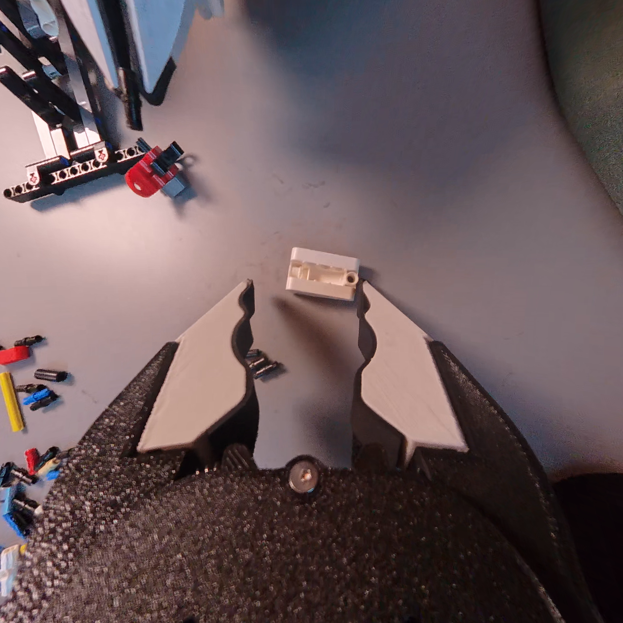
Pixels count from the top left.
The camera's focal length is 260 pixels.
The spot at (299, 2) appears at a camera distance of 17.4cm.
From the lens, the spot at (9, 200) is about 18.5cm away.
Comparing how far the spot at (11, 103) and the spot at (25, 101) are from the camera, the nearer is the spot at (25, 101).
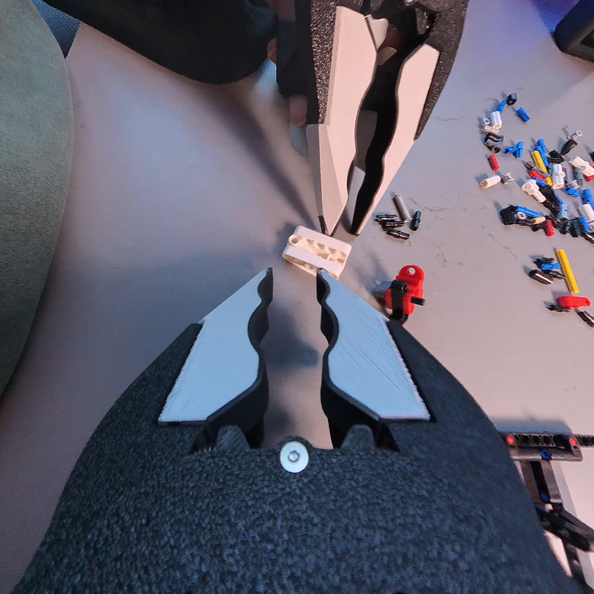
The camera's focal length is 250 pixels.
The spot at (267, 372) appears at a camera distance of 14.8cm.
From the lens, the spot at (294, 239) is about 16.6cm away.
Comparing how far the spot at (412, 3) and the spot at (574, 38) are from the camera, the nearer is the spot at (412, 3).
